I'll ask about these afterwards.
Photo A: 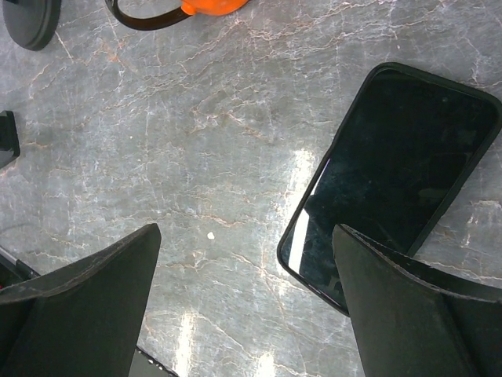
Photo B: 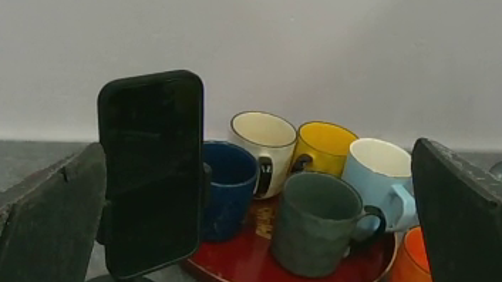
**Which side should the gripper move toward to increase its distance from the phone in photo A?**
left

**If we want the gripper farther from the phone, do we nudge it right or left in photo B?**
right

